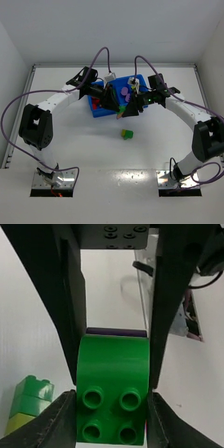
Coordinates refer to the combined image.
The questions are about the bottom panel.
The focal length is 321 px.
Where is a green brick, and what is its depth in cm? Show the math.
Location: (112, 388)
Endpoints: (110, 444), (114, 336)
Apparent size = √((114 - 110)² + (444 - 336)²) = 108 px
Actual size ≈ 5.0 cm
Depth = focal length · actual size / apparent size = 321 · 5.0 / 108 = 14.9 cm
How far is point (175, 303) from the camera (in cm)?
14.2
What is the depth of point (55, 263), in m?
0.128
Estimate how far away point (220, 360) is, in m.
0.584
